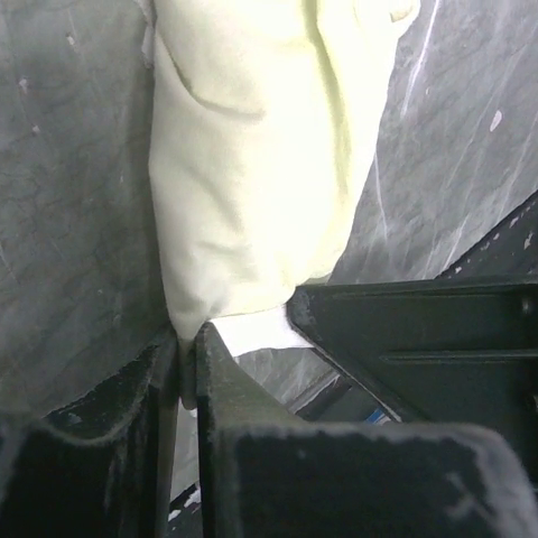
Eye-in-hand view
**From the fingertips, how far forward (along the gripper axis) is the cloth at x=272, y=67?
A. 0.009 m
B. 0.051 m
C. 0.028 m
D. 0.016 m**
C

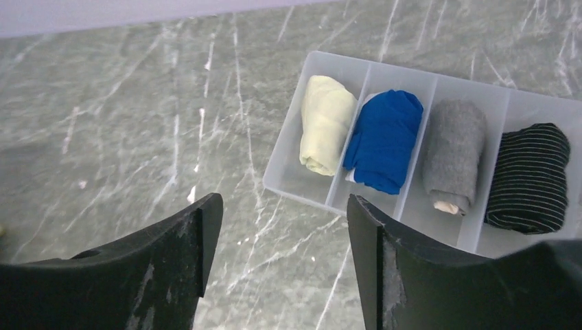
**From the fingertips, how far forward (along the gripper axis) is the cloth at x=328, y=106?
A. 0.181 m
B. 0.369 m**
A

